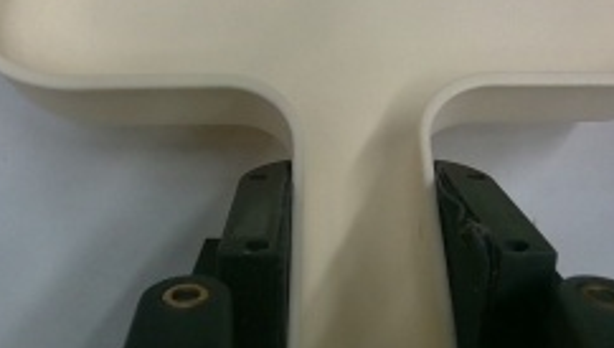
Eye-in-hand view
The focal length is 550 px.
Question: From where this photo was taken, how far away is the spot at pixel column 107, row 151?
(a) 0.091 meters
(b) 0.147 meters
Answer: (b) 0.147 meters

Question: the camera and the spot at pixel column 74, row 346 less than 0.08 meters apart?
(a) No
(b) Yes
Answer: (a) No

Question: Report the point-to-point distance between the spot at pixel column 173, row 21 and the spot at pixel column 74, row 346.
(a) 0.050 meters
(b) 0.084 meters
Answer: (b) 0.084 meters

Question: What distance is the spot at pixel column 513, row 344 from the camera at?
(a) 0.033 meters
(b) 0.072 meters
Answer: (b) 0.072 meters

